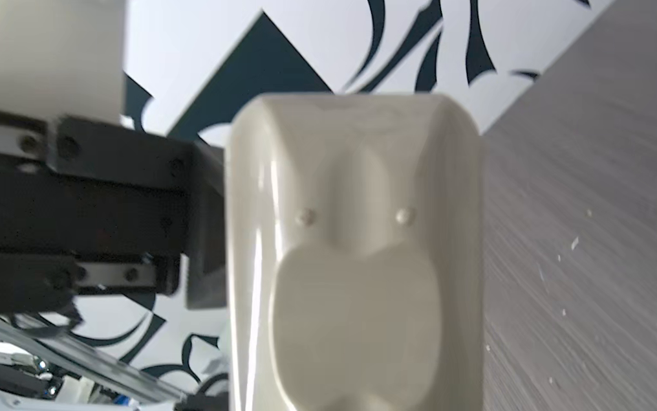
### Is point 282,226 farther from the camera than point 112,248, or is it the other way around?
Point 112,248.

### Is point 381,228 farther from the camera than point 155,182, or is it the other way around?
Point 155,182.

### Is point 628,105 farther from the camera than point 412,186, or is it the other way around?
Point 628,105.

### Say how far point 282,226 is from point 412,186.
23 mm.

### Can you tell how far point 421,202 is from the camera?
75 mm.

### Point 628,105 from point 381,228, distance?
487 mm.

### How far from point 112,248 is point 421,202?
151 mm.

